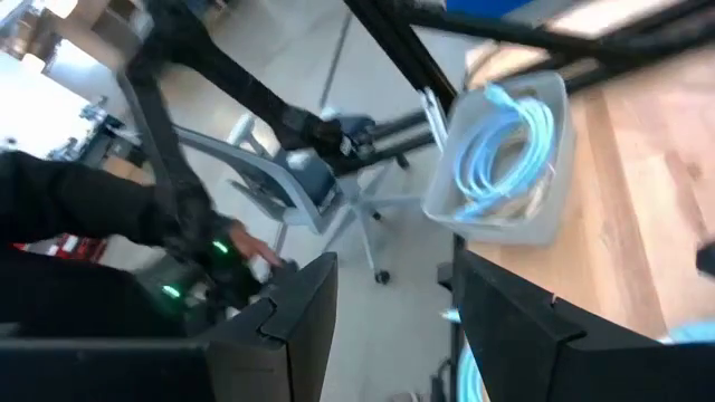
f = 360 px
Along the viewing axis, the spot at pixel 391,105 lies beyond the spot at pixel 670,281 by 1.93 metres.
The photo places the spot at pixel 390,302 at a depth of 1.54 metres.
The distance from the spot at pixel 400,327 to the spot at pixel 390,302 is 0.13 metres.
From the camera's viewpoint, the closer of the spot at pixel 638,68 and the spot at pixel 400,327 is the spot at pixel 638,68.
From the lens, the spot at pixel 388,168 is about 1.91 metres away.
